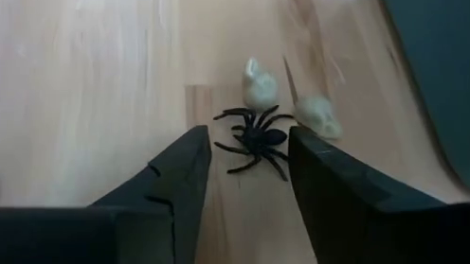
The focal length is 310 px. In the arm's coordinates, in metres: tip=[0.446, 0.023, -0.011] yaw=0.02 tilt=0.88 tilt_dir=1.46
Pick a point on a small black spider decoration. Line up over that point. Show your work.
Small black spider decoration: at (259, 137)
Going straight down, the gripper lands at: (254, 143)
Offset right in the picture ≈ 0.000 m
Offset up in the picture ≈ 0.000 m
Picture right, in the arm's axes = (cos(yaw), sin(yaw)) = (cos(0.02), sin(0.02)) = (1.000, 0.020)
Picture up, in the arm's axes = (-sin(yaw), cos(yaw)) = (-0.020, 1.000)
Move = offset right × picture right + offset up × picture up = 0.000 × (1.000, 0.020) + 0.000 × (-0.020, 1.000) = (0.000, 0.000) m
Goal = tip + move = (0.446, 0.023) + (0.000, 0.000) = (0.446, 0.023) m
Length of the move = √(0.000² + 0.000²) = 0.000 m
Lined up to begin with (within 0.02 m)? 0.000 < 0.02, so yes
